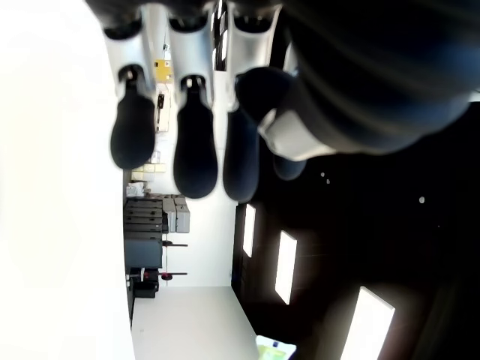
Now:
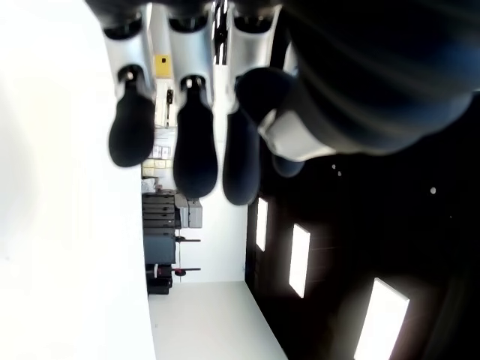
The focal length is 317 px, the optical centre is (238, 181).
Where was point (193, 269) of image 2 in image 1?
[179, 274]
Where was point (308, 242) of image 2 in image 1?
[295, 249]
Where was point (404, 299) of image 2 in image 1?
[390, 308]
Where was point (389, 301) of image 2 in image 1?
[375, 309]
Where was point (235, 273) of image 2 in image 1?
[221, 278]
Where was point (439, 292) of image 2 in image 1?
[425, 302]
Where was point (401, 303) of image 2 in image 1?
[387, 311]
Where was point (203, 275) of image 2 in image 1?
[189, 280]
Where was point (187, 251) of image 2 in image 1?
[173, 256]
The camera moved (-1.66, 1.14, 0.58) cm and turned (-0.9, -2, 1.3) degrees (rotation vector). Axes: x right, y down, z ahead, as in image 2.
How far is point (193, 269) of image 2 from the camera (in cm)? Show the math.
In image 1: (179, 274)
Lens distortion: small
Corrected for the turn = (179, 274) rotated by (0.9, 2, -1.3) degrees = (193, 269)
Shift in x = 193 − 193 = 0 px, too small to triangulate
Depth ≈ 579.8 cm
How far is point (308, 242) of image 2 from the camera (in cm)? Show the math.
In image 1: (295, 249)
Lens distortion: small
Corrected for the turn = (295, 249) rotated by (0.9, 2, -1.3) degrees = (308, 243)
Shift in y = 243 − 242 = 1 px, too small to triangulate
Depth ≈ 399.9 cm
